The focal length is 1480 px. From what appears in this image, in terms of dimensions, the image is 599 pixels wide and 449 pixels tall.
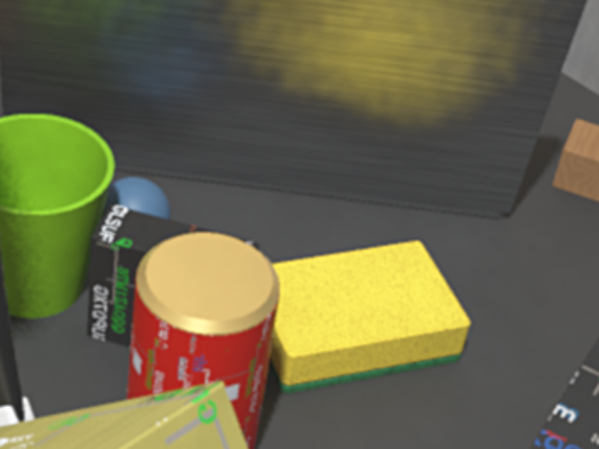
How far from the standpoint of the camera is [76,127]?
31.44 inches

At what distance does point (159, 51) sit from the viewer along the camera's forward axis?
826mm

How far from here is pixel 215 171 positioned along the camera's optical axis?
0.903m

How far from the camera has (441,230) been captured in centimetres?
90.7

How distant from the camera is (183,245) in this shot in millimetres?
685

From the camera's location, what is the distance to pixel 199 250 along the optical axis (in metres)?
0.684

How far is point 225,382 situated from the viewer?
67.3 centimetres

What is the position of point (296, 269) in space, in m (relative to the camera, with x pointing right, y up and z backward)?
(-0.002, -0.025, -0.817)

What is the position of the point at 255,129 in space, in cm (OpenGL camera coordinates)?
(-2.6, 5.6, -87.1)

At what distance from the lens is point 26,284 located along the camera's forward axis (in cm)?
78.3

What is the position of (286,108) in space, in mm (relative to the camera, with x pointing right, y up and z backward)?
(-8, 67, -856)

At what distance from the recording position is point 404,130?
2.833ft
